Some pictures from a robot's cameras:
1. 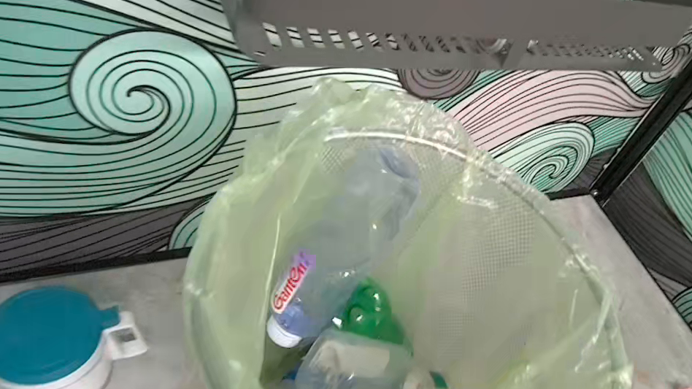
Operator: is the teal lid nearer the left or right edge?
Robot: left
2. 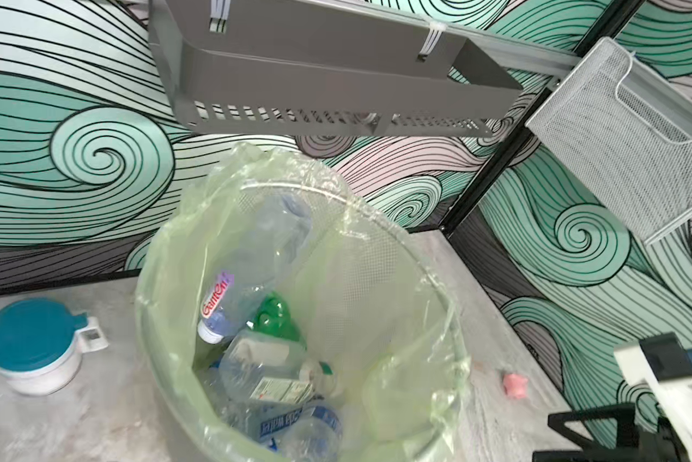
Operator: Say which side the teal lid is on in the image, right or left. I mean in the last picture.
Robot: left
